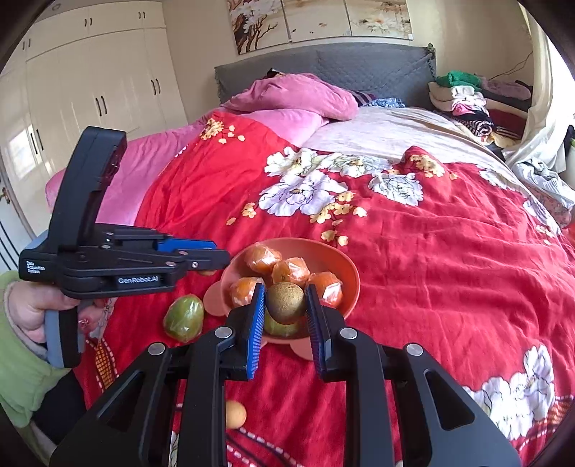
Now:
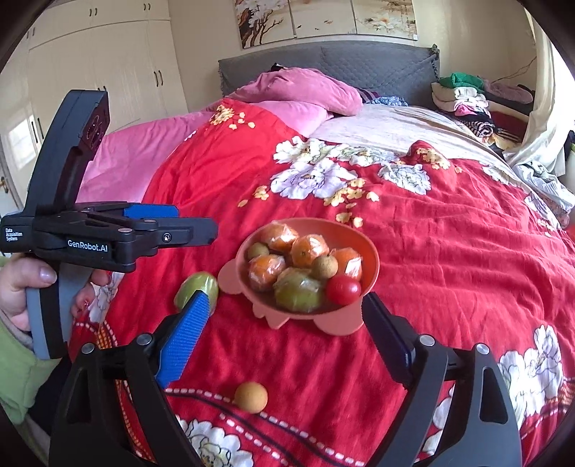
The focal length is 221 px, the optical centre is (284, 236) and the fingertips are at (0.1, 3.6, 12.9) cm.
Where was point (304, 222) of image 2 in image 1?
[288, 242]
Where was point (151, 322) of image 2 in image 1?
[143, 341]
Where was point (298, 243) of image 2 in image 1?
[279, 266]
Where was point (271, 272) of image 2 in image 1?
[252, 294]
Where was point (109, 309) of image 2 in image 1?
[106, 326]
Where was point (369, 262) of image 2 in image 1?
[350, 285]
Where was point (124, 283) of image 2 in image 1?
[120, 303]
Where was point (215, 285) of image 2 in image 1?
[200, 307]
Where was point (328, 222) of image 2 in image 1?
[311, 241]
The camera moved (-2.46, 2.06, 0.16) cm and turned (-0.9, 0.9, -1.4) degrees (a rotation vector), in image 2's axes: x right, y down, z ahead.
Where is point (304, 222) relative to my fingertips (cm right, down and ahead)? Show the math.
Match in image 1: (288, 242)
Lens distortion: small
Corrected for the turn = (288, 242) rotated by (0.9, -0.9, 1.4) degrees = (284, 239)
Shift in x = 284 - 304 = -20 px
Pixels from centre = 284 - 284 = 0 px
Depth = (focal length * move right - pixels from centre * move ahead) / shift = (221 * (-2.46) - 0 * 0.16) / (-20) = (-543.66 - 0) / (-20) = -543.66 / (-20) = 27.2 cm
Right of the camera = (x - centre x) * depth / focal length = (304 - 284) * 27.2 / 221 = 2.5 cm
Down from the camera = (y - centre y) * depth / focal length = (222 - 236) * 27.2 / 221 = -1.7 cm
Offset = (right, down, depth) - fingertips = (2.5, -1.7, 27.2) - (0.1, 3.6, 12.9) = (2.4, -5.3, 14.3) cm
If I closed now, would that point be between the fingertips? no
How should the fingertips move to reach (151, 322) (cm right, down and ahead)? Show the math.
Match in image 1: (143, 341)
Lens distortion: too large to triangulate
Depth by eye ≈ 19.7 cm
Right of the camera ≈ -14.6 cm
Down from the camera ≈ 9.5 cm
Offset = (right, down, depth) - fingertips = (-14.6, 9.5, 19.7) - (0.1, 3.6, 12.9) = (-14.7, 5.9, 6.8) cm
If I closed now, would that point be between the fingertips? no
